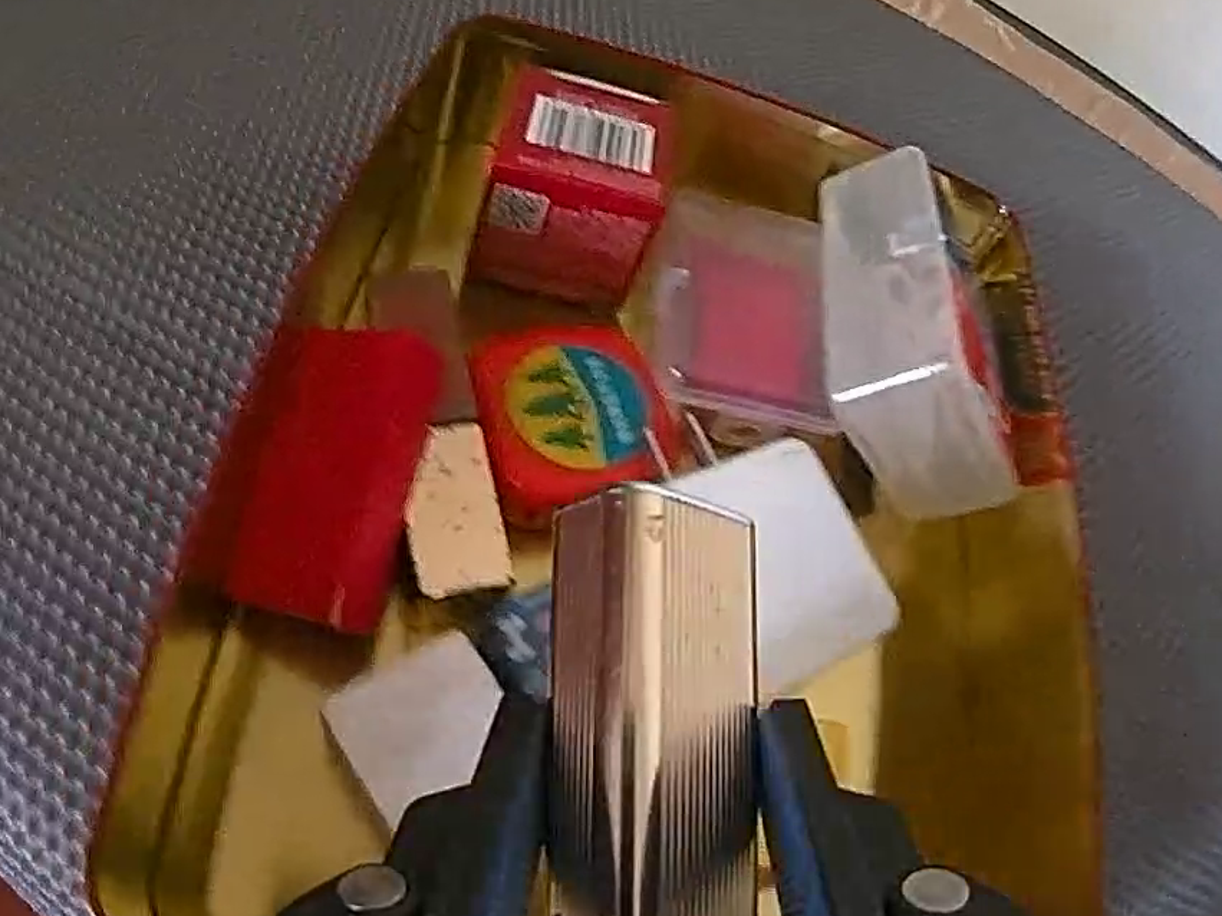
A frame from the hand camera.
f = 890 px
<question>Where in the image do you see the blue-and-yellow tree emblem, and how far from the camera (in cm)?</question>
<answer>(575, 414), 21cm</answer>
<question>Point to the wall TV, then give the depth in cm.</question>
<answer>Not in frame.</answer>
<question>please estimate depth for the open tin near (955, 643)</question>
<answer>22cm.</answer>
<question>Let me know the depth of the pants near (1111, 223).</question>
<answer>Not in frame.</answer>
